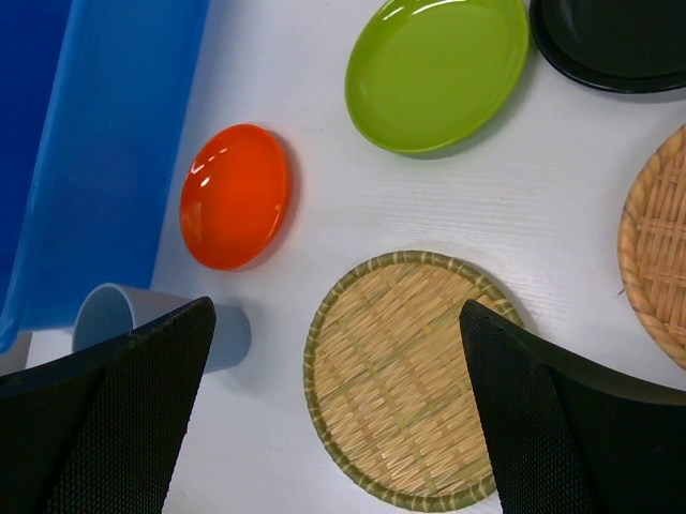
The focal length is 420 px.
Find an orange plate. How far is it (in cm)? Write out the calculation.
Pixel: (237, 187)
Opposite edges: (211, 266), (258, 127)
Apparent span = sqrt((258 - 211)^2 + (266 - 127)^2) = 147 px
Physical span ≈ 14.8 cm
Distance = focal length * physical span / apparent span = 420 * 14.8 / 147 = 42.3 cm
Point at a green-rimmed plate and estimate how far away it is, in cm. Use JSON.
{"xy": [434, 64], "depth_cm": 33.6}
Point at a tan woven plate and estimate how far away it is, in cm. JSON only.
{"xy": [391, 406], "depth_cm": 31.1}
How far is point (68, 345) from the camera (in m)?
0.581
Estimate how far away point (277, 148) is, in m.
0.400
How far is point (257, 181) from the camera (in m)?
0.421
